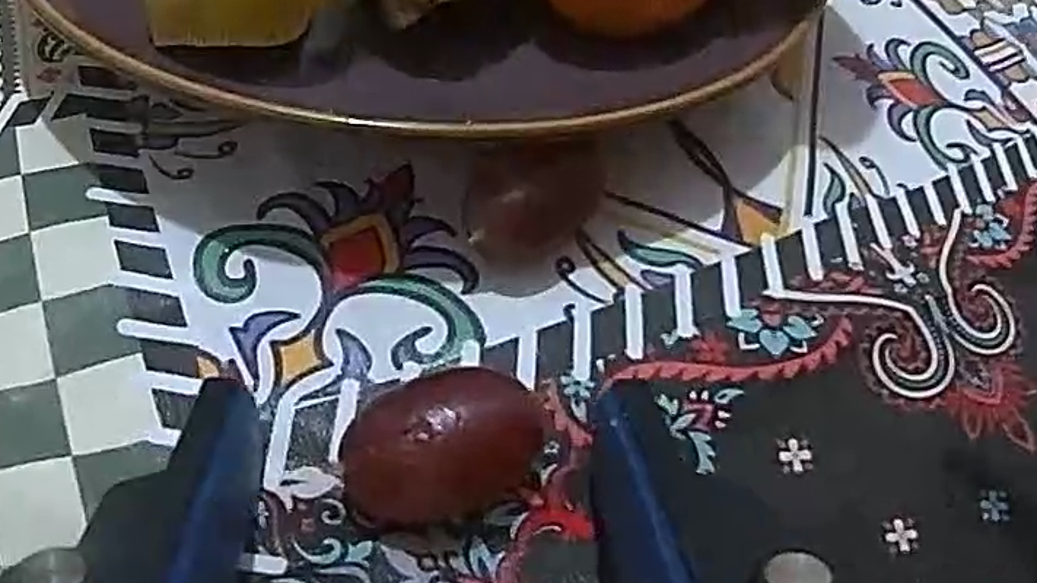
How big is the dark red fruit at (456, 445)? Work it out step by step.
Physical size ≈ 2.9 cm
Opposite edges: (338, 469), (547, 427)
Size in the image = √((547 - 338)² + (469 - 427)²) = 213 px
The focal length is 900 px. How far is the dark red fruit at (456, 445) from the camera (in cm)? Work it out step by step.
Depth = focal length × physical size / size in the image = 900 × 2.9 / 213 = 12.3 cm
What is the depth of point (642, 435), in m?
0.10
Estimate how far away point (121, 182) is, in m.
0.16
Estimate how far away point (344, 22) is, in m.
0.17
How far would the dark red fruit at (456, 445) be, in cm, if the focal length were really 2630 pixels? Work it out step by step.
Depth = focal length × physical size / size in the image = 2630 × 2.9 / 213 = 35.8 cm
